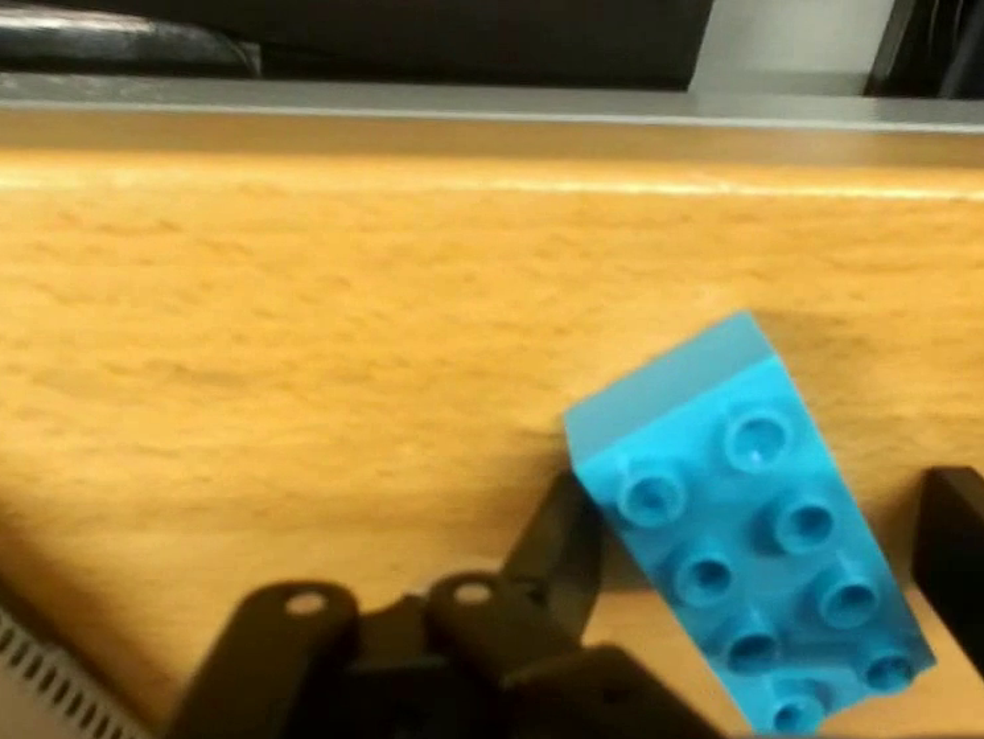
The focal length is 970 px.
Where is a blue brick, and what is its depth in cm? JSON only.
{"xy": [703, 464], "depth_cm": 14.6}
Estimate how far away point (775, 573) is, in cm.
15.5
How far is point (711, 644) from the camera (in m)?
0.159
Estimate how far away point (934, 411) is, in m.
0.164
